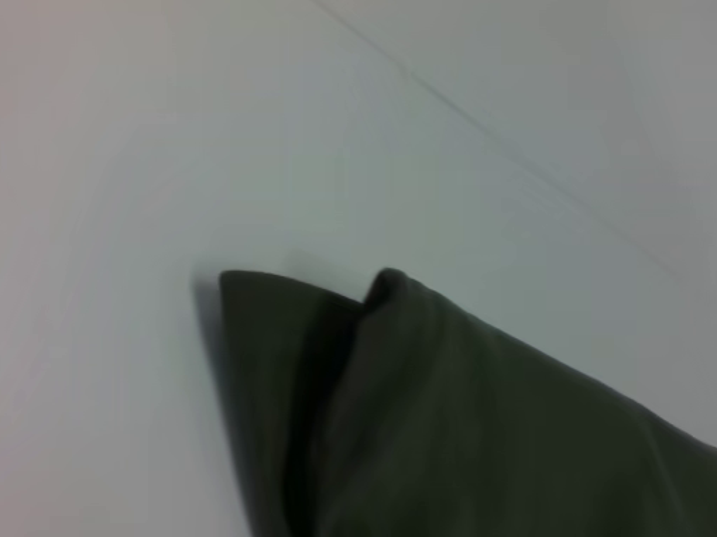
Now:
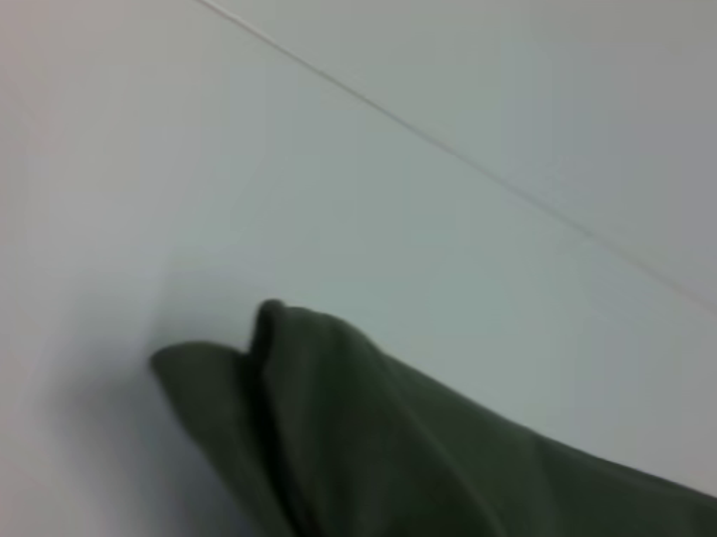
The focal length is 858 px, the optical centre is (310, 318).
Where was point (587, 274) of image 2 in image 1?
[455, 144]
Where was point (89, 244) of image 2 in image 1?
out of view
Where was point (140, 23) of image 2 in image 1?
out of view
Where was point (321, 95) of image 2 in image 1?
out of view
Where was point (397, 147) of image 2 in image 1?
out of view
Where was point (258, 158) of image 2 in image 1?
out of view
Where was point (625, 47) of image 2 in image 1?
out of view
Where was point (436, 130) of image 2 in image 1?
out of view
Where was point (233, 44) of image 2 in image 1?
out of view
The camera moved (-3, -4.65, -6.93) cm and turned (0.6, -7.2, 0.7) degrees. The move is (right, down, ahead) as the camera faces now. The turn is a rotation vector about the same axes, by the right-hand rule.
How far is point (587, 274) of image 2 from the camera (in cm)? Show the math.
Same point in image 1: (455, 144)
Lens distortion: small
With the camera's turn undone = (455, 144) rotated by (-0.6, 7.2, -0.7) degrees = (566, 146)
Disparity in y = 146 - 274 = -128 px
Pixels from centre = 146 - 318 = -172 px
Depth = (focal length * move down - pixels from centre * move ahead) / disparity = (858 * (-4.65) - (-172) * (-6.93)) / (-128) = (-3989.7 - 1191.96) / (-128) = -5181.66 / (-128) = 40.5 cm
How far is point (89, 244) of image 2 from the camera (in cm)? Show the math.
Same point in image 1: out of view, so can't triangulate
Depth by eye: about 25.2 cm
